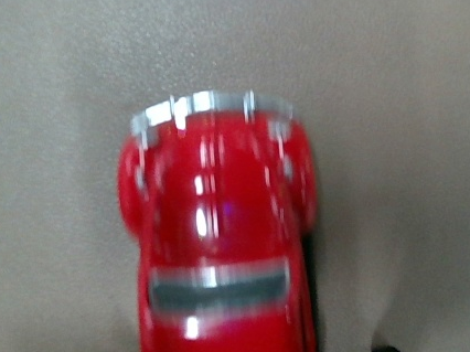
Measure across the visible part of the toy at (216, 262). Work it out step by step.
Real size ≈ 4.0 cm
Edge pixels: (139, 266), (302, 259)
Size in pixels = sqrt((302 - 139)^2 + (266 - 259)^2) = 163 px
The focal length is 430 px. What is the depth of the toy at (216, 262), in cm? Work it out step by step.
Depth = focal length * real size / size in pixels = 430 * 4.0 / 163 = 10.6 cm
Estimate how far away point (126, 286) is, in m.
0.116
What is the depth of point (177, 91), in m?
0.112
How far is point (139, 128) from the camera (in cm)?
11.2
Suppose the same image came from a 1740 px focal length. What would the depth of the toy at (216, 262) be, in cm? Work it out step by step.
Depth = focal length * real size / size in pixels = 1740 * 4.0 / 163 = 42.7 cm
